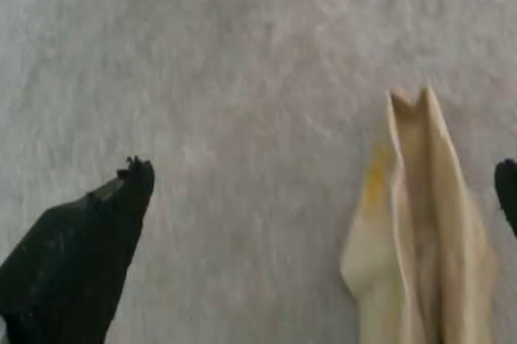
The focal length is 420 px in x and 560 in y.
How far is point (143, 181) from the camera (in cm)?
11.7
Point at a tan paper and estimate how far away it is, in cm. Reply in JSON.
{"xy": [417, 265], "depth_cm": 18.6}
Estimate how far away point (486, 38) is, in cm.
27.5
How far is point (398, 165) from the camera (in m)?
0.196
